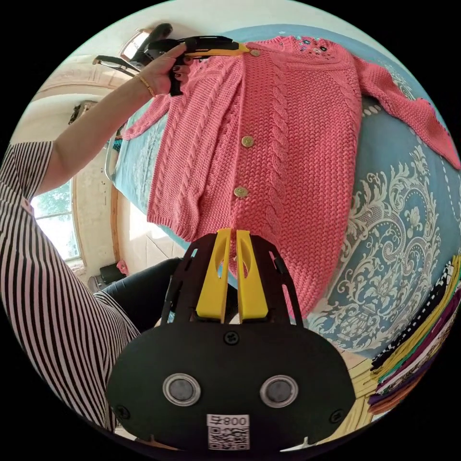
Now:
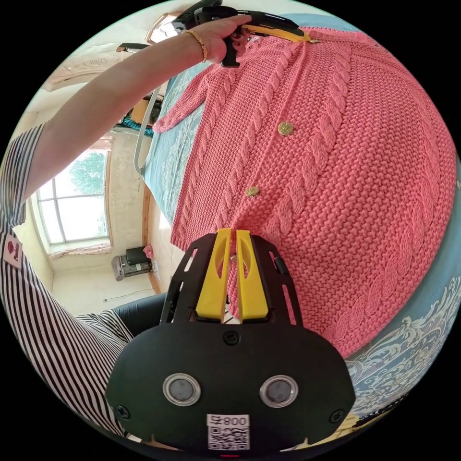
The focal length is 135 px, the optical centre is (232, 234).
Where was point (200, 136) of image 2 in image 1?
[166, 136]
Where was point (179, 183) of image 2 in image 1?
[151, 175]
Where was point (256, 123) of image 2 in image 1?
[202, 123]
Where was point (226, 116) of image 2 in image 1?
[184, 121]
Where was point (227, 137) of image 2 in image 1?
[185, 134]
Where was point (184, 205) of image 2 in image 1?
[156, 188]
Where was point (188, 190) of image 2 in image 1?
[158, 176]
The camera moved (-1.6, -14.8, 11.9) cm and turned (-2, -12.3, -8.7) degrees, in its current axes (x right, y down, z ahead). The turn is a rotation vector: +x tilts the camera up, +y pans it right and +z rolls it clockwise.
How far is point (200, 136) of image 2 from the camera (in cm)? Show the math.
Match in image 1: (166, 136)
Lens distortion: too large to triangulate
Estimated depth ≈ 32.2 cm
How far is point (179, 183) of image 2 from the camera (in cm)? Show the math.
Match in image 1: (151, 175)
Lens distortion: too large to triangulate
Estimated depth ≈ 45.8 cm
